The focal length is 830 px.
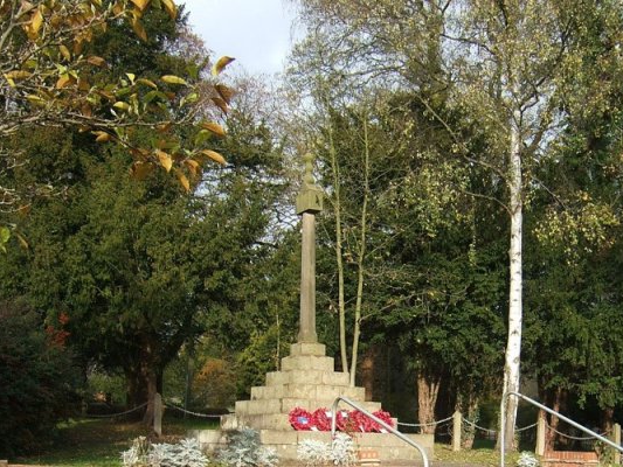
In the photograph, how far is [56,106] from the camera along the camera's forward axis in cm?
527

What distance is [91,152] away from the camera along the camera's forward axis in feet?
92.9

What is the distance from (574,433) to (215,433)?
16.9 meters

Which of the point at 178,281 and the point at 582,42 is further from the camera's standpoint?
the point at 178,281

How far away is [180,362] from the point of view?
4321 cm

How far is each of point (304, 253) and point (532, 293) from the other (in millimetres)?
10206

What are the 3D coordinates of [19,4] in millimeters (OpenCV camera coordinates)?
(-2052, -1613, 5815)

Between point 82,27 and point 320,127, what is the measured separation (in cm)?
1969

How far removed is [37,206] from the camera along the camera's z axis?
85.4 ft

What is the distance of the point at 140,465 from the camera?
11787mm

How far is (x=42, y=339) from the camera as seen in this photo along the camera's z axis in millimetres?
18824

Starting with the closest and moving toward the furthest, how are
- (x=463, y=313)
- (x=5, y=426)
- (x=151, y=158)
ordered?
1. (x=151, y=158)
2. (x=5, y=426)
3. (x=463, y=313)

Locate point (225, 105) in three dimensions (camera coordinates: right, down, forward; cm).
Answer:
(-49, -72, 465)

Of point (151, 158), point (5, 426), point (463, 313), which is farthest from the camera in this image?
point (463, 313)

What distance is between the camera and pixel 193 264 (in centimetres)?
2679

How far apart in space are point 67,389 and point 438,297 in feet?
35.2

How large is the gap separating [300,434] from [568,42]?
37.3ft

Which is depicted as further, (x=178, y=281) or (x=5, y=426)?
(x=178, y=281)

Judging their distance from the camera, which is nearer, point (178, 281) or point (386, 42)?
point (386, 42)

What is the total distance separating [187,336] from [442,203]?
11.9 metres

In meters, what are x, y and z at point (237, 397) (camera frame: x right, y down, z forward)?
(-2.84, 6.33, 31.95)

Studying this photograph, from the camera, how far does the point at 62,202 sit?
2615 cm

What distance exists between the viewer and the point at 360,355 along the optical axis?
28.7m
